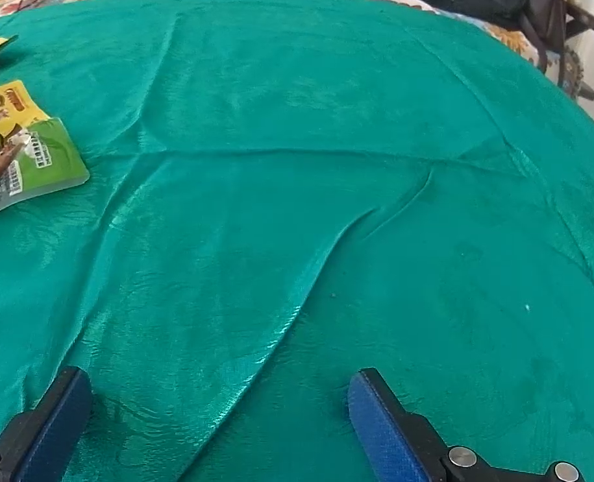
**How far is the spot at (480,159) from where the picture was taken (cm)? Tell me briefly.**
The camera is separated from the spot at (480,159) by 22.6 centimetres.

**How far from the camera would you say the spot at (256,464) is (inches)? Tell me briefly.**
The distance between the lens and the spot at (256,464) is 4.0 inches.

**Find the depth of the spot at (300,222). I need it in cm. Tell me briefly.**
The estimated depth of the spot at (300,222) from the camera is 16.5 centimetres.

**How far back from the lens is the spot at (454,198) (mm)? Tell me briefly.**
The camera is separated from the spot at (454,198) by 194 millimetres.

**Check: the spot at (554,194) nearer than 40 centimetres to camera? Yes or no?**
yes

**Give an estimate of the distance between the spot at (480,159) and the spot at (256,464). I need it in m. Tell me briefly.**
Taking depth into account, the spot at (480,159) and the spot at (256,464) are 0.210 metres apart.

